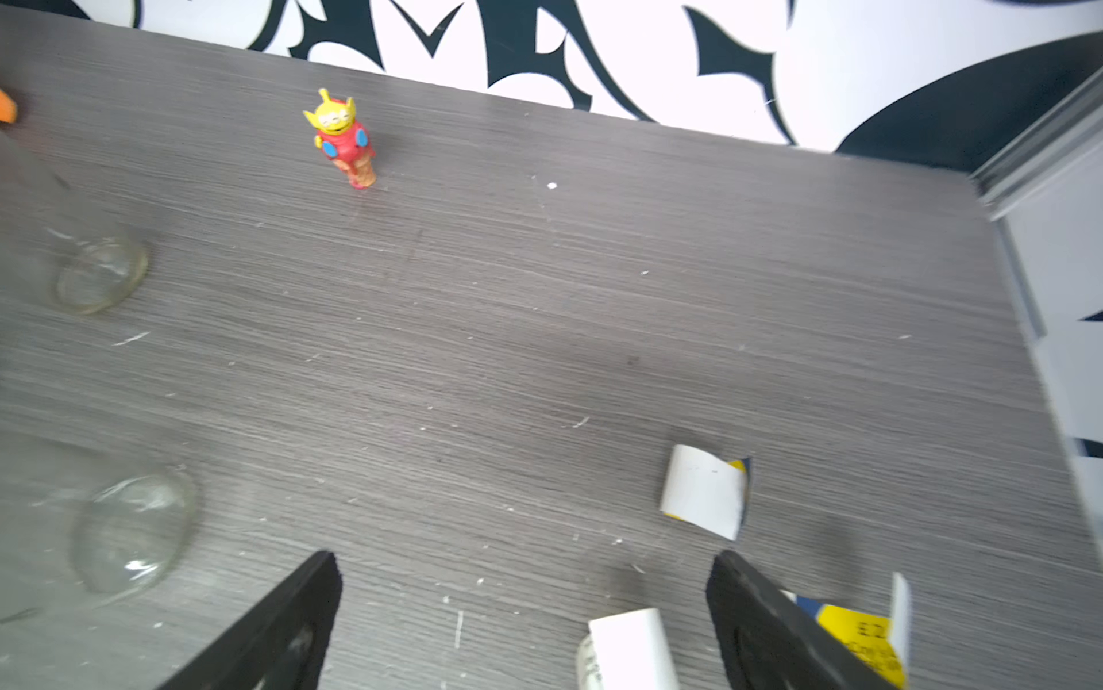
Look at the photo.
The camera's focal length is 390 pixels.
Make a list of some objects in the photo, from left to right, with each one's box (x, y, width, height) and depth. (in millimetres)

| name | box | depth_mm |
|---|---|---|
| red toy figurine | [303, 89, 73, 100] | 297 |
| white curled paper | [576, 608, 103, 82] | 181 |
| white curled paper | [660, 444, 90, 96] | 223 |

